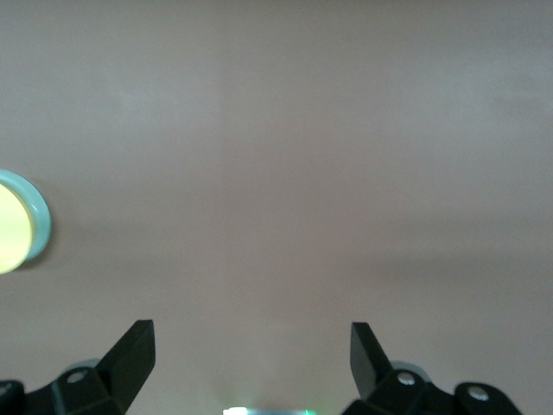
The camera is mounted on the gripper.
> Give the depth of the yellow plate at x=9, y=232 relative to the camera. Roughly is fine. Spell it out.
Sixty-one centimetres
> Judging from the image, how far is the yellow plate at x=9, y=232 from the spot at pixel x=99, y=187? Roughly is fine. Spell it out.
Nineteen centimetres
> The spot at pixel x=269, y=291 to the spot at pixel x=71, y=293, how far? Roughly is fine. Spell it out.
Forty centimetres
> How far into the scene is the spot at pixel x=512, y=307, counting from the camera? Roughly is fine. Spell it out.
Sixty-two centimetres
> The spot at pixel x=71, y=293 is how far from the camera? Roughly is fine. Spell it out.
Sixty-six centimetres
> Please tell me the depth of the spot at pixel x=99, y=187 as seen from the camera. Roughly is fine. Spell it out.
Sixty-two centimetres
